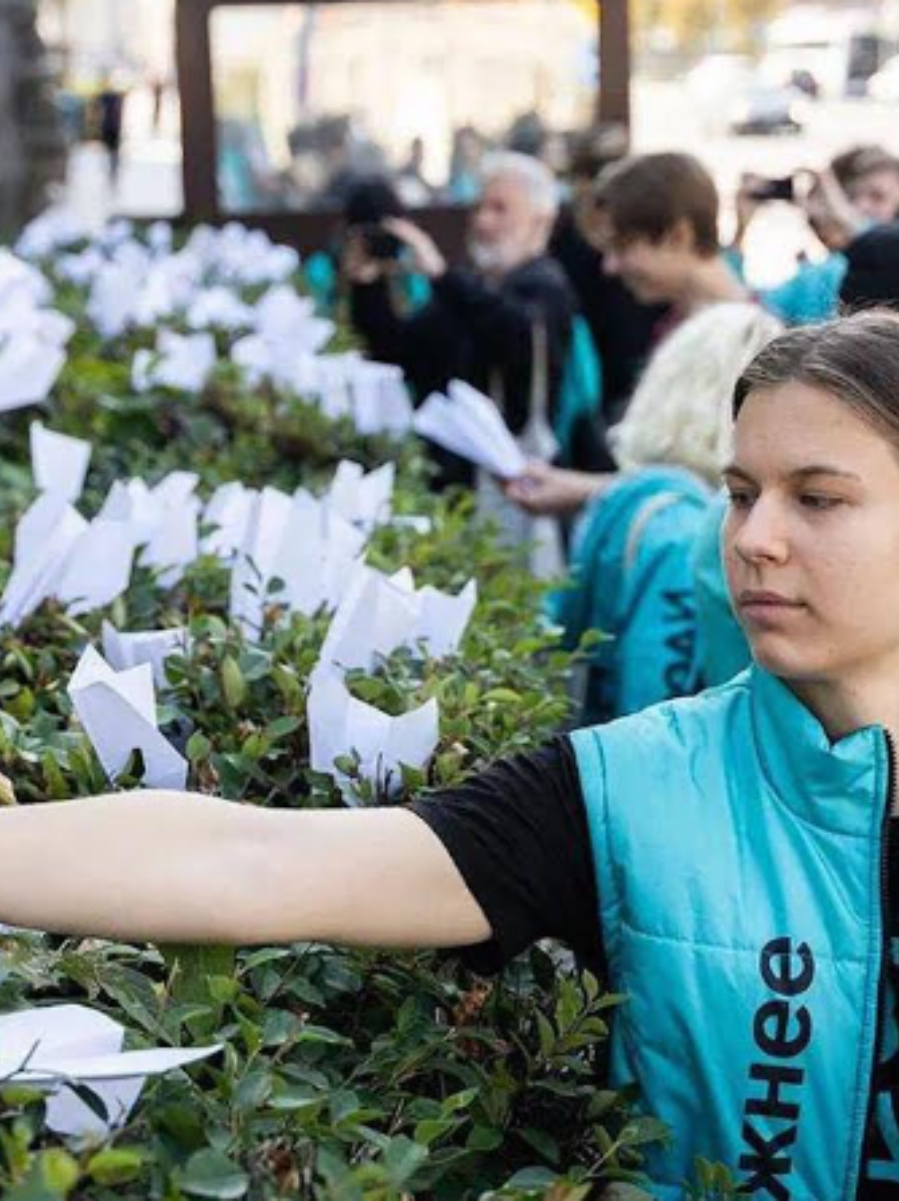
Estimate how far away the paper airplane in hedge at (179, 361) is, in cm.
596.1
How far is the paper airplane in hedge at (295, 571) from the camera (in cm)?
361.3
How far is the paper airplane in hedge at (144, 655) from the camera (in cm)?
319.9
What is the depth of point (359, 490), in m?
4.367
